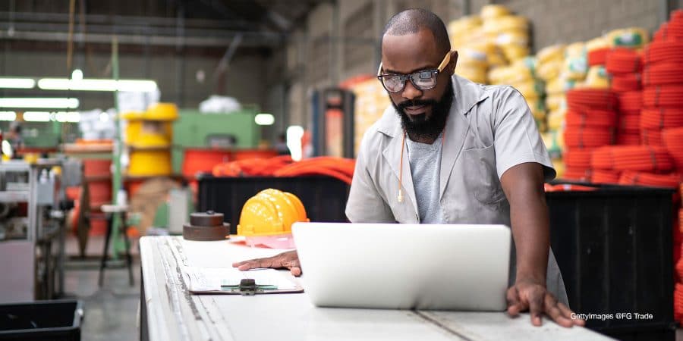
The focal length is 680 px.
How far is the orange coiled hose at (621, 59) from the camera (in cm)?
575.8
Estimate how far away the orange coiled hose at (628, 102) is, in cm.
589.1
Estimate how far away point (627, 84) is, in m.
5.848
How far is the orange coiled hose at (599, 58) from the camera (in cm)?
614.1
